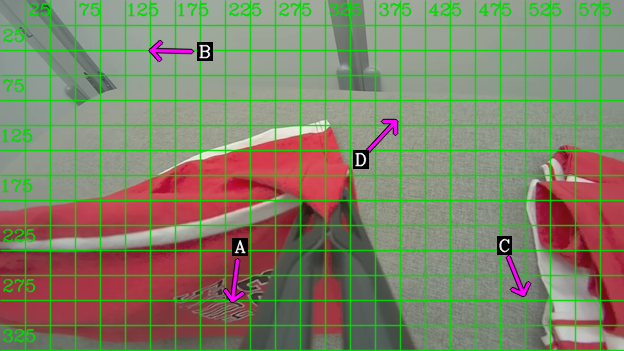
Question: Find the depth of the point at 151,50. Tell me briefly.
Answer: 94.8 cm, roughly.

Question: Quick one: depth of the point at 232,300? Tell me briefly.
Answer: Estimated at 16.5 cm.

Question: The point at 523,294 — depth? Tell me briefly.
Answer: The point at 523,294 sits about 20.6 cm away.

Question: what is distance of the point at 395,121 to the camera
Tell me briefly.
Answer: About 35.5 cm.

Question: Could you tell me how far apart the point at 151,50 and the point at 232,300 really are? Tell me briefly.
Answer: Roughly 103.1 cm in a straight line.

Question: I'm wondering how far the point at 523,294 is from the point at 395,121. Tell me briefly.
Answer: Straight line: 21.7 cm.

